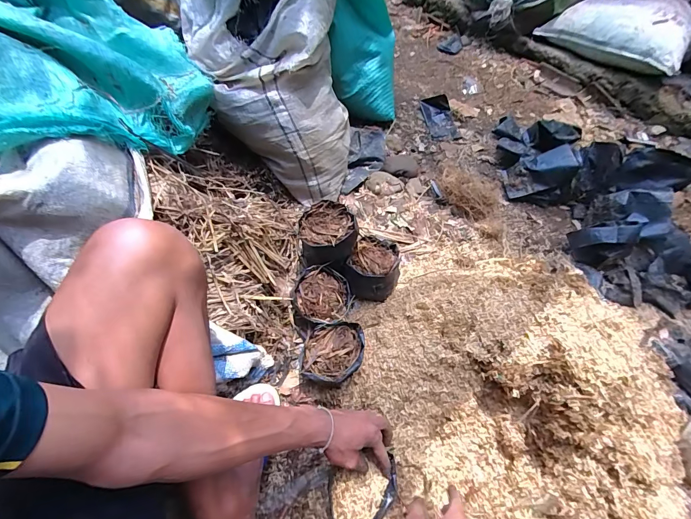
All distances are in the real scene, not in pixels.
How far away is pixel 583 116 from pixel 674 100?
0.248 metres

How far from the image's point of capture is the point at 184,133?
698mm

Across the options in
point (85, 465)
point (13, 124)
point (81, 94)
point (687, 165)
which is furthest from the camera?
point (687, 165)

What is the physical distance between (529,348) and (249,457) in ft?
1.408

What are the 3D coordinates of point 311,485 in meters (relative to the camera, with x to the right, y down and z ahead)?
(-0.058, 0.386, 0.584)

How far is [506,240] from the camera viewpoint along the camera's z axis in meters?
0.867

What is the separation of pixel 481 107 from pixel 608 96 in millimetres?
425

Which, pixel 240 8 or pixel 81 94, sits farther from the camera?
pixel 240 8

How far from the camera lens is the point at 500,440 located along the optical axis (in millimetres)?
587

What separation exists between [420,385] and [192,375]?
0.393 meters

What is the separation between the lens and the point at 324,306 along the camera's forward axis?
0.671 metres

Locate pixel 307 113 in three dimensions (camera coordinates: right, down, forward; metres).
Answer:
(-0.086, -0.325, 0.771)

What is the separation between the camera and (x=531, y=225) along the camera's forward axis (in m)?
0.914

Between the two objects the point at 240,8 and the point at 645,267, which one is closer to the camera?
the point at 240,8

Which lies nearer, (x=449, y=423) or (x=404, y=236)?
(x=449, y=423)

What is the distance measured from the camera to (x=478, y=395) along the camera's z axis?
0.598 m

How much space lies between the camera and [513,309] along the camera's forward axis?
0.590 meters

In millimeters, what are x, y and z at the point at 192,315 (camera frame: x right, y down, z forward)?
(-187, 68, 415)

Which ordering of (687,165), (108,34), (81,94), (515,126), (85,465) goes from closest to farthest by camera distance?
(85,465)
(81,94)
(108,34)
(687,165)
(515,126)

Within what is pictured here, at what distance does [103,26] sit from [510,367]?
38.67 inches

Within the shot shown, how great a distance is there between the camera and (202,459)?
1.163 ft

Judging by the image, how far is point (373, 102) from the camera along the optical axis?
102.7 cm

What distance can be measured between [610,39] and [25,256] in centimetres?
167.0
